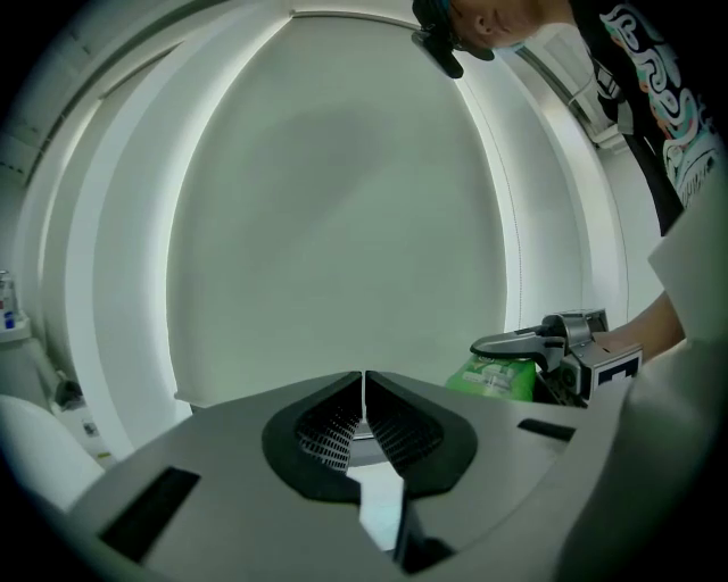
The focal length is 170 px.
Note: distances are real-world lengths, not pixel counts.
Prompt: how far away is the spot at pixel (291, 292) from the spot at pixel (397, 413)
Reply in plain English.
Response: Just about 323 millimeters.

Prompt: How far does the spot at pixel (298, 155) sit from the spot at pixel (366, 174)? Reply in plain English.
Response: The distance is about 162 millimeters.

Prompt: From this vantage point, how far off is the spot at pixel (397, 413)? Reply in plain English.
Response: 71 millimeters.

